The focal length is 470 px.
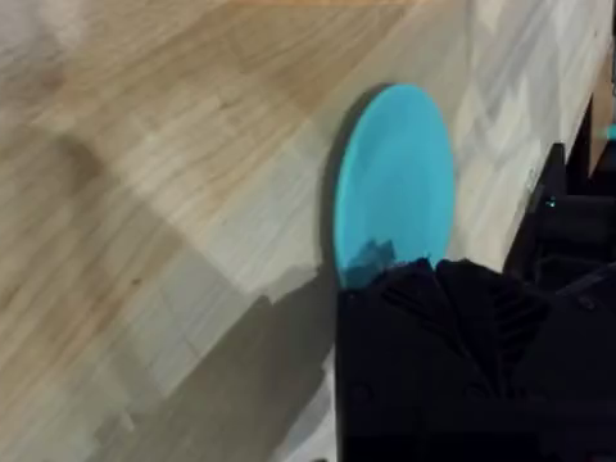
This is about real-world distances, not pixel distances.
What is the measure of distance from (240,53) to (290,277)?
0.257ft

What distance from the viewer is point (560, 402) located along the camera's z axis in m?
0.110

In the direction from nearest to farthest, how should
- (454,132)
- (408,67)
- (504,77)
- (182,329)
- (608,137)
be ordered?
(182,329) < (408,67) < (454,132) < (504,77) < (608,137)

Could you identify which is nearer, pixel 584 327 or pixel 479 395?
pixel 479 395

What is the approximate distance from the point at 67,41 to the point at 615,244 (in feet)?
1.417

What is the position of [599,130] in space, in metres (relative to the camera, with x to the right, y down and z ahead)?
(1.195, -0.412, 1.870)

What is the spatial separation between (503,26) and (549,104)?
17.3cm

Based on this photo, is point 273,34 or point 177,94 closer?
point 177,94

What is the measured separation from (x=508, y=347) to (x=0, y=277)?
5.17 inches

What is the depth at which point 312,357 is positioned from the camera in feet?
0.620

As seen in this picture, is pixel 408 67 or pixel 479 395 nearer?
pixel 479 395

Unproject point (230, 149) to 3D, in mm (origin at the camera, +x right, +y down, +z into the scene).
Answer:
(-23, -25, 143)

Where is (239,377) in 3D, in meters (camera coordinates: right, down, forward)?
(-0.023, 0.049, 0.157)

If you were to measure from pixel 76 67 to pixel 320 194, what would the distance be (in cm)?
9.6

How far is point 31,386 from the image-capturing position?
0.105 m

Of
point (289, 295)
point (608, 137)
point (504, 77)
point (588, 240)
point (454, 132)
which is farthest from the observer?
point (608, 137)

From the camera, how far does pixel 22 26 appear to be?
0.097 m

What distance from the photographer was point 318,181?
0.589 feet

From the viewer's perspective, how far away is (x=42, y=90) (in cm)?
10.1

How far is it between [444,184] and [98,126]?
0.629 feet

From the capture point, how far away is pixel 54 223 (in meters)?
0.106

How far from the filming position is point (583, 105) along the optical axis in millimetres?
614

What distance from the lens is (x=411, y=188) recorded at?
0.230m
